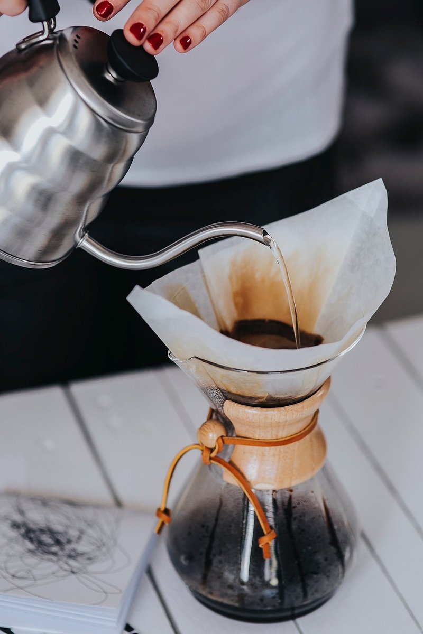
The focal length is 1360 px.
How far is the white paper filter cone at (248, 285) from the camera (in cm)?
93.1
